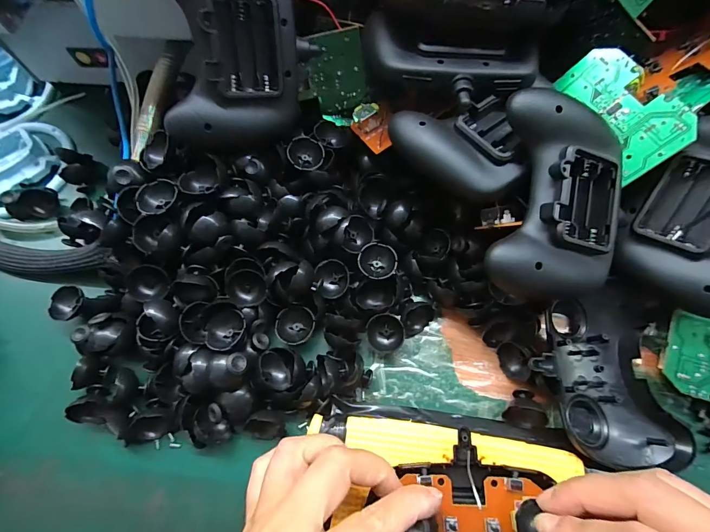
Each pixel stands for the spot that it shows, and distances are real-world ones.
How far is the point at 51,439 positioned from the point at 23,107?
32.7cm

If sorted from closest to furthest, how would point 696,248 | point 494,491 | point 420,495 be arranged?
point 420,495, point 494,491, point 696,248

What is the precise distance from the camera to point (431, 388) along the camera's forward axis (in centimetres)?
25.4

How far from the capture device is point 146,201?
24.3 centimetres

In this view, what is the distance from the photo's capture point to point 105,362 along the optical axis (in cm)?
25.1

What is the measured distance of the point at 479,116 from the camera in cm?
24.0

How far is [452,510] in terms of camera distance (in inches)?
7.77

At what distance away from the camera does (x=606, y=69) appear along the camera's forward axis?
0.820ft

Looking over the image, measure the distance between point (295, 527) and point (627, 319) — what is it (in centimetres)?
26.0

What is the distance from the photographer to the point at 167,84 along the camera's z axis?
0.902 ft

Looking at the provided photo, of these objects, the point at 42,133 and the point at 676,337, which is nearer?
the point at 676,337

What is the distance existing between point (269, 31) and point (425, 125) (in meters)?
0.117

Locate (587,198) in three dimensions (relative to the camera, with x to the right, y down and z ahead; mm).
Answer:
(141, -41, 219)

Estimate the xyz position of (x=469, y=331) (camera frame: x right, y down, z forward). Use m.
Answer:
(0.084, 0.048, 0.267)

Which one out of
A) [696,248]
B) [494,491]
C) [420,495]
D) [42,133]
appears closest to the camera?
[420,495]

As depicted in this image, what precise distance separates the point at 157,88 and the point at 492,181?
0.249m

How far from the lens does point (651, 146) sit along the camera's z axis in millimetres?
232

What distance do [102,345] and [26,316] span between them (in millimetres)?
87

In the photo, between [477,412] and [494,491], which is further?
[477,412]

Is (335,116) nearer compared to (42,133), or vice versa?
(335,116)

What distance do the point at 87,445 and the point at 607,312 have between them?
0.377 meters

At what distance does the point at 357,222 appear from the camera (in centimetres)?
27.4

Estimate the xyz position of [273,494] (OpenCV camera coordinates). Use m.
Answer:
(-0.038, 0.106, 0.168)
